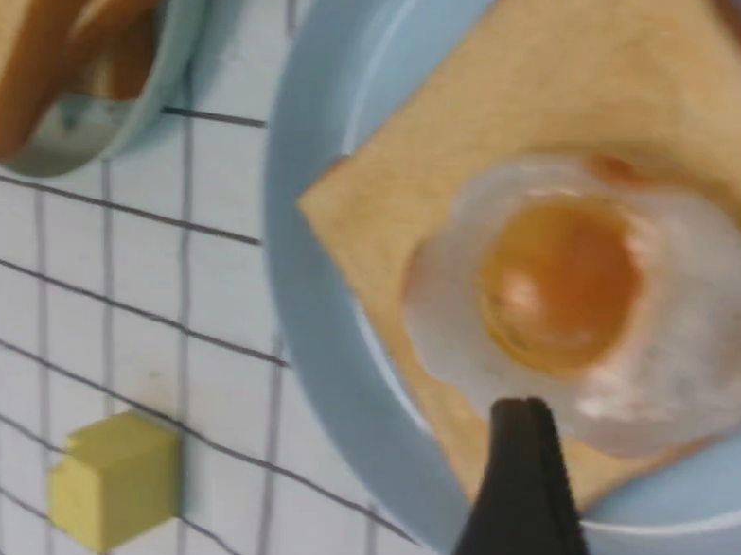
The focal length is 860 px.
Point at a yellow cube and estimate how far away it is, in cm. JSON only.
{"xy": [115, 476], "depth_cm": 31.8}
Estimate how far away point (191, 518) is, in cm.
34.2
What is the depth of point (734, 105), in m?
0.169
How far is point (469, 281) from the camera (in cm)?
20.2
